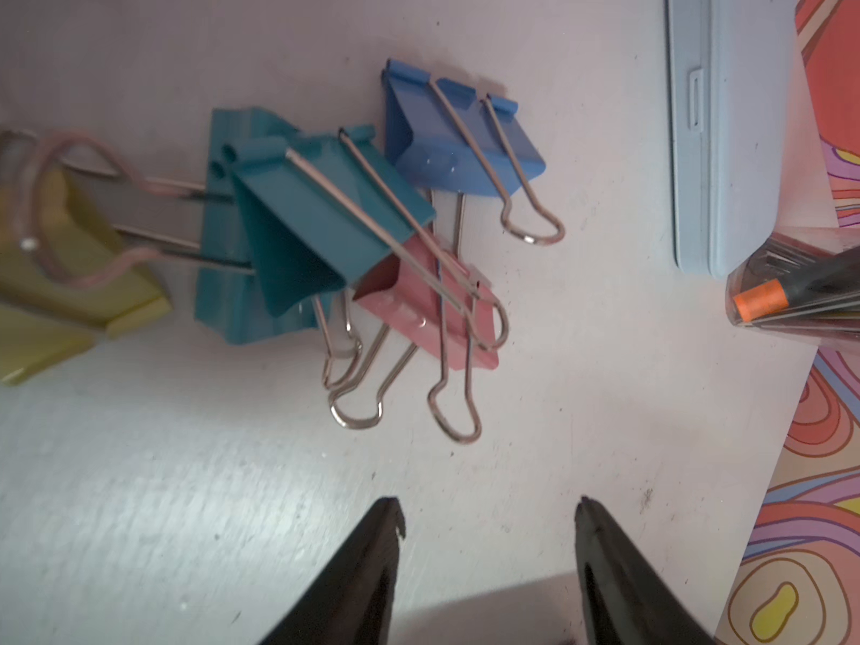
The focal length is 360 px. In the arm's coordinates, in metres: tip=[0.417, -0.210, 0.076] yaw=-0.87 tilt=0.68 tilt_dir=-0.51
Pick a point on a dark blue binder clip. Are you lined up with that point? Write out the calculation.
Dark blue binder clip: pixel (459, 146)
Spot straight below the gripper: (392, 422)
Gap right in the image ≈ 0.017 m
Gap up in the image ≈ 0.093 m
Image right, in the arm's axes = (cos(yaw), sin(yaw)) = (cos(-0.87), sin(-0.87)) = (0.645, -0.764)
Image up, in the arm's axes = (-sin(yaw), cos(yaw)) = (0.764, 0.645)
Move = gap right · image right + gap up · image up = 0.017 · (0.645, -0.764) + 0.093 · (0.764, 0.645) = (0.082, 0.047) m
New position = tip + move = (0.417, -0.210) + (0.082, 0.047) = (0.499, -0.163) m
Length of the move = √(0.082² + 0.047²) = 0.095 m
Lined up (within 0.02 m)? 0.095 ≥ 0.02, so no
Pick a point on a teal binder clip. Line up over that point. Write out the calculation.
Teal binder clip: pixel (230, 307)
Spot straight below the gripper: (392, 422)
Gap right in the image ≈ -0.046 m
Gap up in the image ≈ 0.054 m
Image right, in the arm's axes = (cos(yaw), sin(yaw)) = (cos(-0.87), sin(-0.87)) = (0.645, -0.764)
Image up, in the arm's axes = (-sin(yaw), cos(yaw)) = (0.764, 0.645)
Move = gap right · image right + gap up · image up = -0.046 · (0.645, -0.764) + 0.054 · (0.764, 0.645) = (0.012, 0.070) m
New position = tip + move = (0.417, -0.210) + (0.012, 0.070) = (0.429, -0.140) m
Length of the move = √(0.012² + 0.070²) = 0.071 m
Lined up before the move (within 0.02 m)? 0.071 ≥ 0.02, so no
